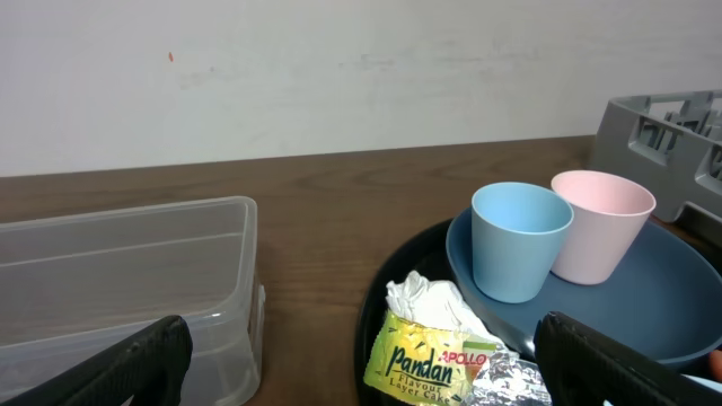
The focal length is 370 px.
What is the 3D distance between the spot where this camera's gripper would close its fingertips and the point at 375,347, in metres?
0.160

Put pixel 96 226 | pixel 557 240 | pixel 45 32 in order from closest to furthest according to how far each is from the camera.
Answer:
pixel 557 240 < pixel 96 226 < pixel 45 32

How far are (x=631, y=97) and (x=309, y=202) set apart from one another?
453 millimetres

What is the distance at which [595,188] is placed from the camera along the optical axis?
32.4cm

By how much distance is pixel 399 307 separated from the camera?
273 millimetres

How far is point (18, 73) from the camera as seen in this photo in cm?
50.8

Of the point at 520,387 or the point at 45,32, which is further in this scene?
the point at 45,32

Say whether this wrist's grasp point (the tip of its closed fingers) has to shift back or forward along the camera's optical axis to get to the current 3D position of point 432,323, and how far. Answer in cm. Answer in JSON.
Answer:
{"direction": "forward", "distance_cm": 16.6}

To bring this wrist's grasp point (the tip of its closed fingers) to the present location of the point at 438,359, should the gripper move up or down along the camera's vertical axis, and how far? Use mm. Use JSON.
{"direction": "down", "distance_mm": 69}

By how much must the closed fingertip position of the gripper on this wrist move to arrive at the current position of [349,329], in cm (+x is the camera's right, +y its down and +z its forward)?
(-1.2, 7.1, 20.7)

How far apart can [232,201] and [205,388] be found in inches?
5.34

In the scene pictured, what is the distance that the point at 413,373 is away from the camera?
234mm

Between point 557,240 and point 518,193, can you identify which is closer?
point 557,240

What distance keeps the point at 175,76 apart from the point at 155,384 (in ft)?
1.813

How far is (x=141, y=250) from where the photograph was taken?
0.306 meters

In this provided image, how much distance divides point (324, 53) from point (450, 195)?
27.7 cm

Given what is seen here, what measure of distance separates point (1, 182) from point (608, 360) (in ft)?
2.608

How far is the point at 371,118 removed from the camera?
595mm

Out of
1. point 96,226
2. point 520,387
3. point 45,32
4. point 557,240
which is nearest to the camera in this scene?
point 520,387

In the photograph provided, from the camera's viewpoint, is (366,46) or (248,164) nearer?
(366,46)

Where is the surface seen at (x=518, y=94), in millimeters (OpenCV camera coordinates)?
(253, -179, 599)

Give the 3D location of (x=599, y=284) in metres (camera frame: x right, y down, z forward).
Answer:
(0.211, 0.073, 0.326)

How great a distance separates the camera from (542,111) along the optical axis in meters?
0.618

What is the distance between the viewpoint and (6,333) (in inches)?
12.07

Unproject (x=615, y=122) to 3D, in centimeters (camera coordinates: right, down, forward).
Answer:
(33.7, -10.9, 48.7)

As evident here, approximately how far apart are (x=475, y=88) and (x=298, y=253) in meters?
0.395

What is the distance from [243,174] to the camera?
1.850 ft
